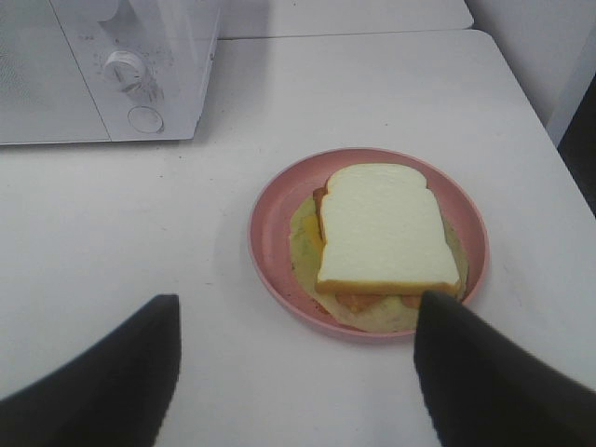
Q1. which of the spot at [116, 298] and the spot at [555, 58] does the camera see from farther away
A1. The spot at [555, 58].

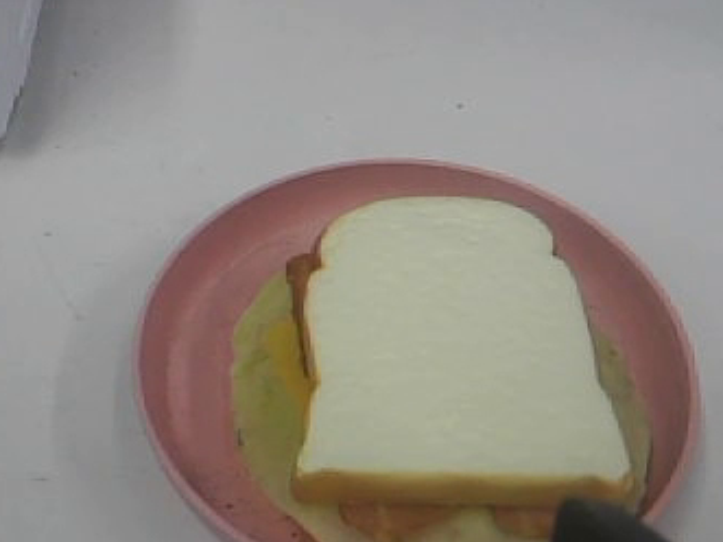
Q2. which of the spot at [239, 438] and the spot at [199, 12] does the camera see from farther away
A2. The spot at [199, 12].

